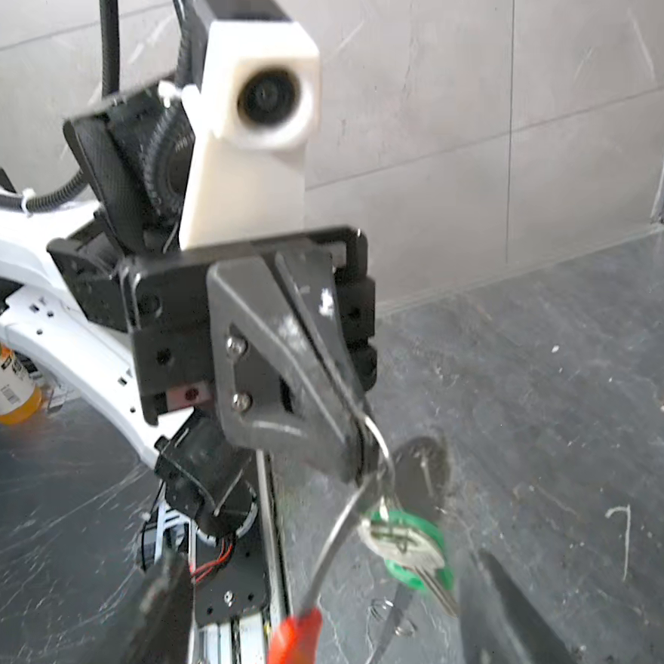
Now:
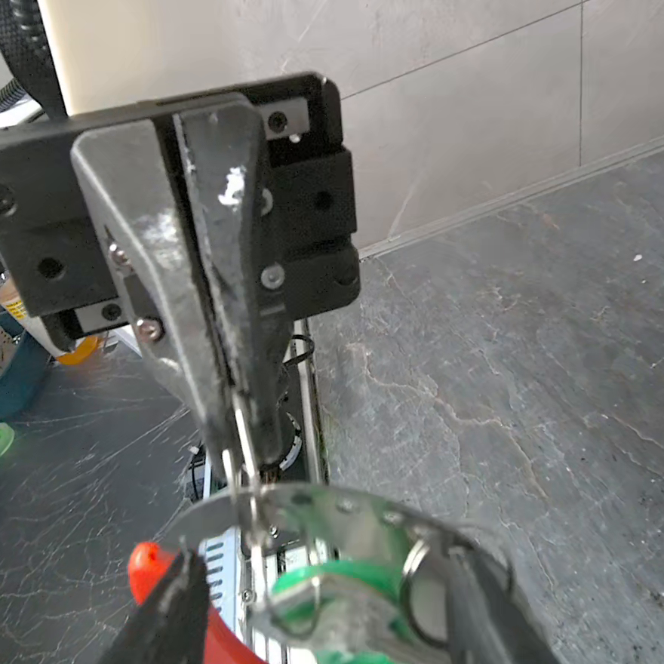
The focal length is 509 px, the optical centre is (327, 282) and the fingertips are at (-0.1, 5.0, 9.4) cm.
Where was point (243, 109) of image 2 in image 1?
[320, 252]
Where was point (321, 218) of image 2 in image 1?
[352, 325]
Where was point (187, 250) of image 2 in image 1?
[307, 341]
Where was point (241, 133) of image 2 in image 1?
[323, 268]
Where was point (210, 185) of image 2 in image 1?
[311, 301]
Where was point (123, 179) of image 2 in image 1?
[256, 296]
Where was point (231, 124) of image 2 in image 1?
[315, 262]
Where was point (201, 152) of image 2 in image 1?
[301, 279]
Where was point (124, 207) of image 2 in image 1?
[261, 314]
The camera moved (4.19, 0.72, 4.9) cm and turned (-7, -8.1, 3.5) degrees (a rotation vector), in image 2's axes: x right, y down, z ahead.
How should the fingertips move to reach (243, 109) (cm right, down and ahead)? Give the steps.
In image 1: (320, 252)
Lens distortion: small
With the camera's turn undone = (320, 252) rotated by (7, 8.1, -3.5) degrees = (389, 187)
Parallax in x = 389 - 243 = 146 px
Pixels from centre = 389 - 327 = 62 px
Depth = (focal length * move right - pixels from centre * move ahead) / parallax = (509 * 4.19 - 62 * 4.9) / 146 = (2132.71 - 303.8) / 146 = 1828.91 / 146 = 12.5 cm
Right of the camera ~ -2.1 cm
Down from the camera ~ -4.0 cm
Offset = (right, down, depth) - fingertips = (-2.1, -4.0, 12.5) - (-0.1, 5.0, 9.4) = (-2.0, -9.0, 3.1) cm
Would closing now pinch that exact spot? no
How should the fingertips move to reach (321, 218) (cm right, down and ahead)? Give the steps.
In image 1: (352, 325)
Lens distortion: small
With the camera's turn undone = (352, 325) rotated by (7, 8.1, -3.5) degrees = (426, 259)
Parallax in x = 426 - 321 = 105 px
Pixels from centre = 426 - 327 = 99 px
Depth = (focal length * move right - pixels from centre * move ahead) / parallax = (509 * 4.19 - 99 * 4.9) / 105 = (2132.71 - 485.1) / 105 = 1647.61 / 105 = 15.7 cm
Right of the camera = (x - centre x) * depth / focal length = (321 - 327) * 15.7 / 509 = -0.2 cm
Down from the camera = (y - centre y) * depth / focal length = (218 - 282) * 15.7 / 509 = -2.0 cm
Offset = (right, down, depth) - fingertips = (-0.2, -2.0, 15.7) - (-0.1, 5.0, 9.4) = (-0.1, -7.0, 6.3) cm
Would closing now pinch that exact spot? no
